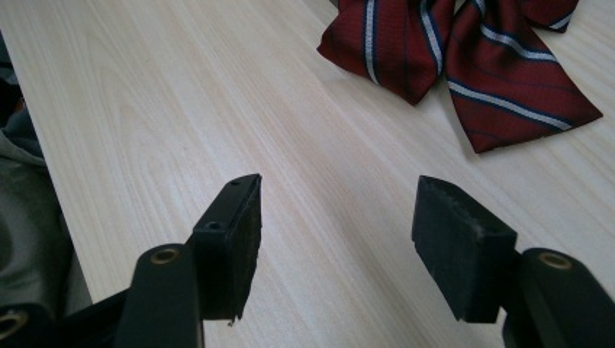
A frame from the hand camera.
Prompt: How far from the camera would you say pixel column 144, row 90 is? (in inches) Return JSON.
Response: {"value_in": 8.9}

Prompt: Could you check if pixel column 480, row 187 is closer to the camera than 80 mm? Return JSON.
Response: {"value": false}

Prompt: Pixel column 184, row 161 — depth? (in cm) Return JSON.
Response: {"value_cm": 20.2}

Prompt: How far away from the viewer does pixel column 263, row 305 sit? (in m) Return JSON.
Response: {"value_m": 0.168}

